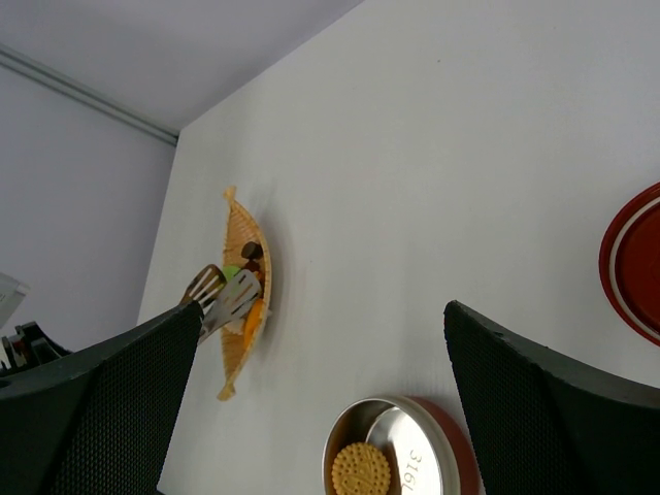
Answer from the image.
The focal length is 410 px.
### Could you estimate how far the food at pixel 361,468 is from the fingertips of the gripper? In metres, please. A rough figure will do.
around 0.24 metres

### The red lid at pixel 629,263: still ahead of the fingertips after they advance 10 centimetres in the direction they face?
nope

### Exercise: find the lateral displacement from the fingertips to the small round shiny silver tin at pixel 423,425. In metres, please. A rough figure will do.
right by 0.07 metres

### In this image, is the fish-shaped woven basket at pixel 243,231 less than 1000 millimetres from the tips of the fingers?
yep

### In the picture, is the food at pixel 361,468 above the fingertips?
nope

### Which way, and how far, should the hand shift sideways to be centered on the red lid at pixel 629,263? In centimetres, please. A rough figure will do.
right by 20 centimetres

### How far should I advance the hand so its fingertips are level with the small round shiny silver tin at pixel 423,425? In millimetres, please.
around 8 millimetres

